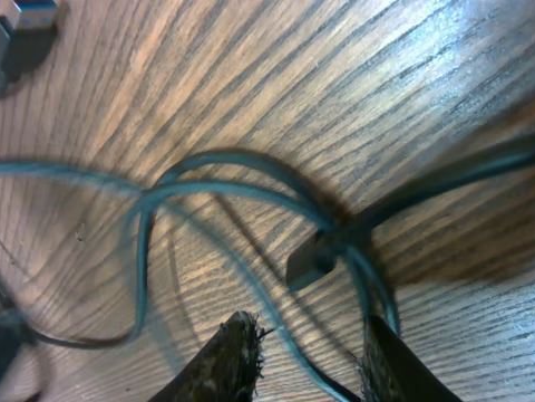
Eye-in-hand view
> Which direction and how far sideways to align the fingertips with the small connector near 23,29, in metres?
left: 0.102 metres
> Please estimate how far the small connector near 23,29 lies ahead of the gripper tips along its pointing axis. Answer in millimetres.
66 millimetres
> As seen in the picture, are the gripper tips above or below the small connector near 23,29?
below
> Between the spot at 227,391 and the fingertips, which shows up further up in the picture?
the fingertips
